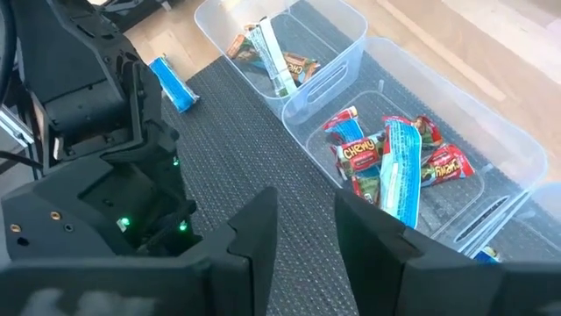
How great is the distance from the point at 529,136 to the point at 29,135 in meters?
0.711

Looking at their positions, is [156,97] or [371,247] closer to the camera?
[371,247]

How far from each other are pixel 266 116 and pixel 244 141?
0.149 ft

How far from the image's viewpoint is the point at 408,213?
23.6cm

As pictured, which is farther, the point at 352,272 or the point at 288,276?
the point at 288,276

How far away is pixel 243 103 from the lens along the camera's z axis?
0.403 meters

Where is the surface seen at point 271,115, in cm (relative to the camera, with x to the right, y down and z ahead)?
(-1.1, -5.8, 38.5)

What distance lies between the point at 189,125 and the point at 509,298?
1.348 feet

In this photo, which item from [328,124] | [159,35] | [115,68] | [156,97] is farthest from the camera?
[159,35]

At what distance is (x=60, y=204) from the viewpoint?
5.50 inches

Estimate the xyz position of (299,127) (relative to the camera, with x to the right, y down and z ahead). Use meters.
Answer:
(0.026, -0.040, 0.369)

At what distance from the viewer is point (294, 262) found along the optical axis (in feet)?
1.021

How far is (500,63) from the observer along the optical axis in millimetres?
340

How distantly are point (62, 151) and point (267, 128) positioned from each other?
9.44 inches

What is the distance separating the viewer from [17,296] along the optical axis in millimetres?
35

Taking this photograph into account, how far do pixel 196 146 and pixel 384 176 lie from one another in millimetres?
254

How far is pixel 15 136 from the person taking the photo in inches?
18.28

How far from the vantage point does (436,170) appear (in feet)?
0.929

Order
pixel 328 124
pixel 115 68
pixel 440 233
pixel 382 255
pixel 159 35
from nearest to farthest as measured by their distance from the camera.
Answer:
pixel 382 255 → pixel 115 68 → pixel 440 233 → pixel 328 124 → pixel 159 35

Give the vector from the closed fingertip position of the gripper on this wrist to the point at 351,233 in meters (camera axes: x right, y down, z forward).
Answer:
(0.012, 0.005, -0.021)

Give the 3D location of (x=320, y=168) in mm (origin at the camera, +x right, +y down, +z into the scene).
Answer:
(49, 12, 342)

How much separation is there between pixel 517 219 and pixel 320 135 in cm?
22.0

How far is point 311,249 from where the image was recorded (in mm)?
312

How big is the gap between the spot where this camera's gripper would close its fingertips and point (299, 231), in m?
0.223

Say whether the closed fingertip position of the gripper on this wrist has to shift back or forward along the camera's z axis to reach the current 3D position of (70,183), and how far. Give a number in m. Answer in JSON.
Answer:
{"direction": "forward", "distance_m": 0.041}

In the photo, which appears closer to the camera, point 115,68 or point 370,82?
point 115,68

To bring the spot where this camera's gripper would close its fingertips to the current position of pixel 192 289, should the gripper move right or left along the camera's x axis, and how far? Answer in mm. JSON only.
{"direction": "left", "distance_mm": 21}
